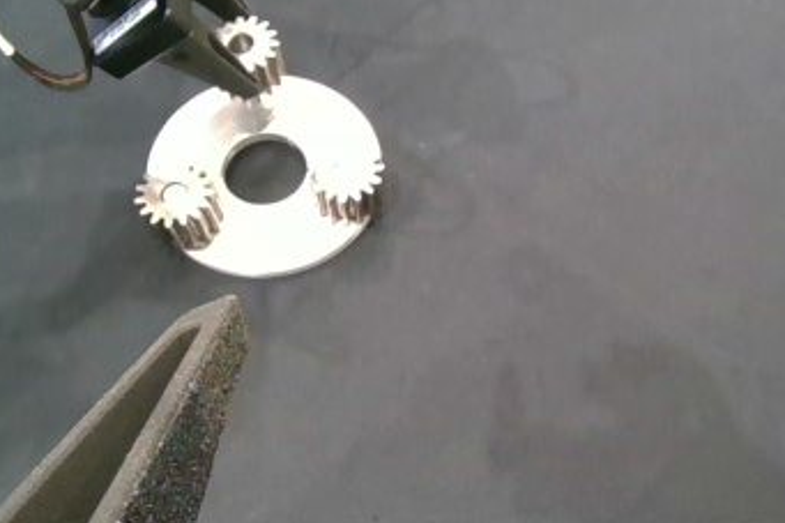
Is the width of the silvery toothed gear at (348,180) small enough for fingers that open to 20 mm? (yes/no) no
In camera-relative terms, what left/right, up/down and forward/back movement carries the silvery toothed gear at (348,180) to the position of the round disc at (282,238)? left by 39 mm; down by 33 mm; forward by 2 mm
